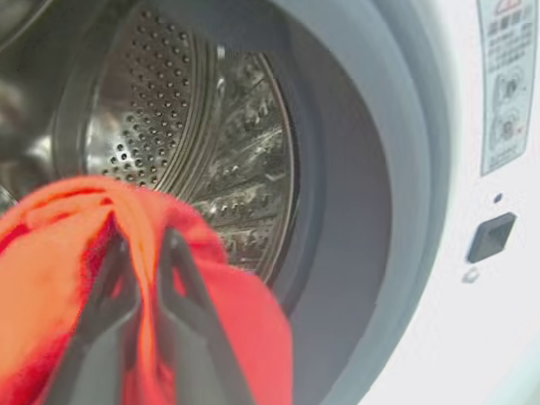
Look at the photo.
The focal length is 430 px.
Q1. Give the depth of pixel (399, 95) relative to the camera. Measure in centimeters. Tell me briefly.
A1. The depth is 16cm.

Q2. how far away is pixel (495, 152) from pixel (399, 95)
Measure in centimeters. Tell me briefly.
A2. About 6cm apart.

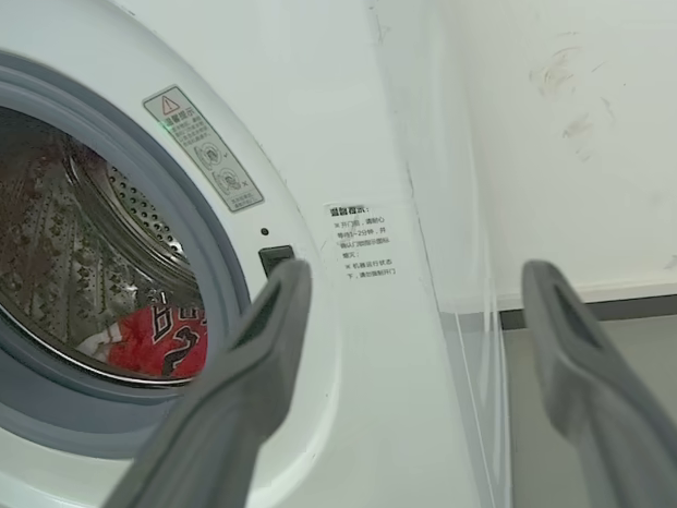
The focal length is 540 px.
Q3. Give the depth of pixel (50, 111) relative to the camera. Measure in centimeters. Tell me briefly.
A3. The depth is 35cm.

Q4. how far away is pixel (313, 462) from pixel (50, 111)
Measure in centimeters. Tell me briefly.
A4. About 30cm apart.

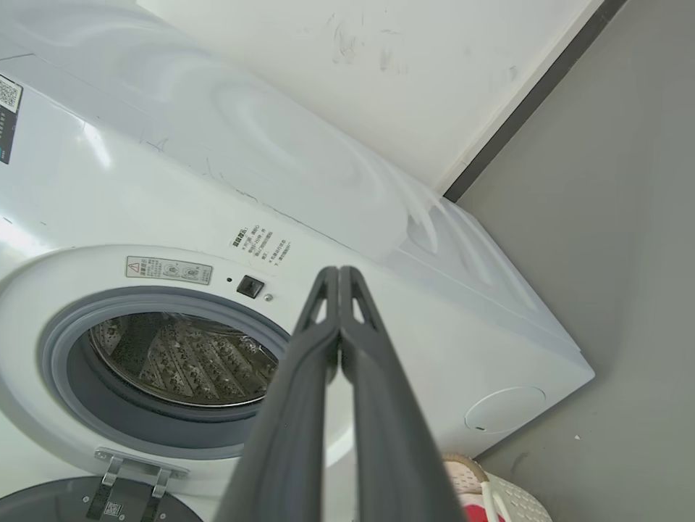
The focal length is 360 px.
Q5. Give the depth of pixel (127, 398) relative to the camera. Measure in centimeters. Tell me briefly.
A5. The depth is 55cm.

Q6. how far away is pixel (481, 460) from pixel (440, 66)
Measure in centimeters. Tell me briefly.
A6. About 80cm apart.

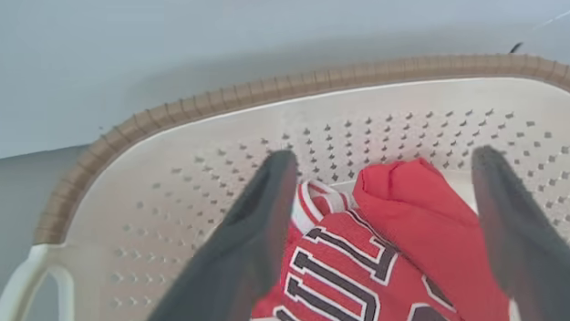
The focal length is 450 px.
Q7. Give the depth of pixel (194, 125) relative to the camera. Measure in centimeters. Tell me briefly.
A7. The depth is 26cm.

Q8. how far away is pixel (400, 232) from pixel (157, 39)
Measure in centimeters. Tell me briefly.
A8. About 18cm apart.

